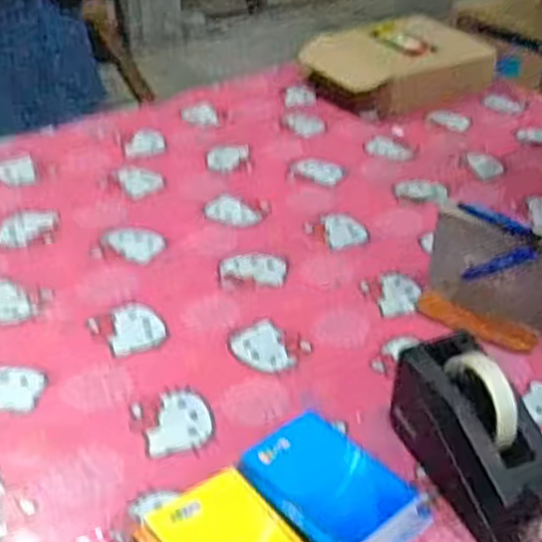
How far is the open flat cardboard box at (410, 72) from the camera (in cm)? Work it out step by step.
Edge pixels: (312, 86), (494, 47)
Real size ≈ 33.8 cm
Apparent size = √((494 - 312)² + (86 - 47)²) = 186 px
Focal length ≈ 800 px
Distance from the camera = focal length × real size / apparent size = 800 × 33.8 / 186 = 145.4 cm
